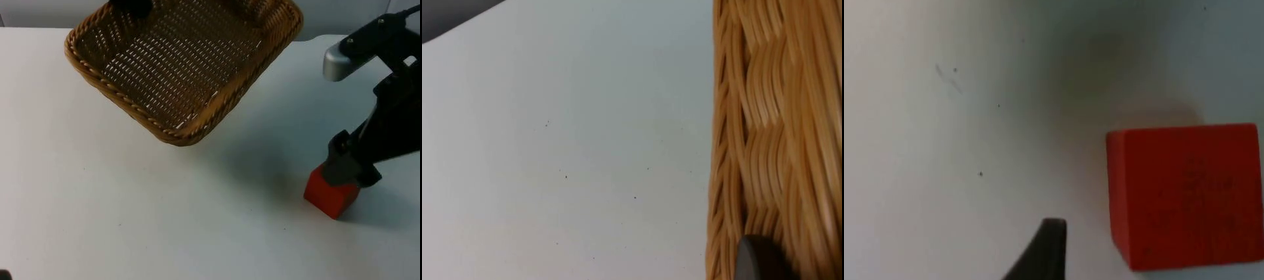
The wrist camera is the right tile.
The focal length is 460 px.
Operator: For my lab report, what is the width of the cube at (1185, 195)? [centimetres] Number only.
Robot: 6.2
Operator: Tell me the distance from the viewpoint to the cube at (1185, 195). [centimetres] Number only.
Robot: 16.2
